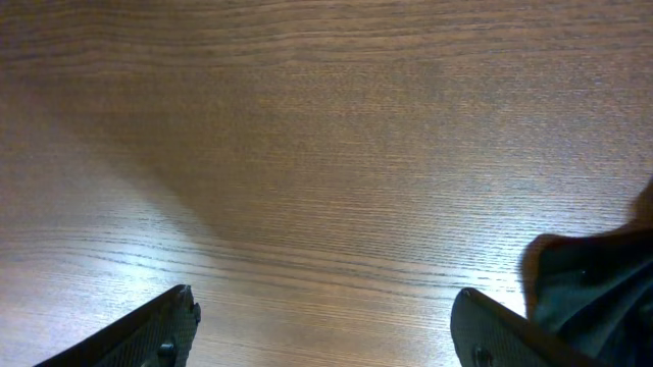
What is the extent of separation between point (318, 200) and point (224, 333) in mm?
160

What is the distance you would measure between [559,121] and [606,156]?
0.116ft

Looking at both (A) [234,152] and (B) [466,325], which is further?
(A) [234,152]

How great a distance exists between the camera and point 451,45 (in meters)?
0.197

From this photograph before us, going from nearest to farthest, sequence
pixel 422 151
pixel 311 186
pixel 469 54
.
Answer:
1. pixel 469 54
2. pixel 422 151
3. pixel 311 186

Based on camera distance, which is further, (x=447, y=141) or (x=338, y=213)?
(x=338, y=213)

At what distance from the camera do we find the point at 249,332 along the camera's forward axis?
29.0 centimetres

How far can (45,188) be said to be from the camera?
28.9 centimetres

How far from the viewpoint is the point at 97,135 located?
0.263 m

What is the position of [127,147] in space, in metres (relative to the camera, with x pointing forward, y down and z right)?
(0.261, -0.028, -0.156)

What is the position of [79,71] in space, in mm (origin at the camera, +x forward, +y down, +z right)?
(250, -84, -187)

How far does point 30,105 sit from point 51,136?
0.028 meters

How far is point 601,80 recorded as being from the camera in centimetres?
18.7

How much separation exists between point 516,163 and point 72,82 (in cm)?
32.6

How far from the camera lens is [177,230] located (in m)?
0.274

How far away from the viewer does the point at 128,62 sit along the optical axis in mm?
240

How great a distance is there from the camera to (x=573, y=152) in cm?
20.0

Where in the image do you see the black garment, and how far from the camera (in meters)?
[602, 285], 0.199 meters
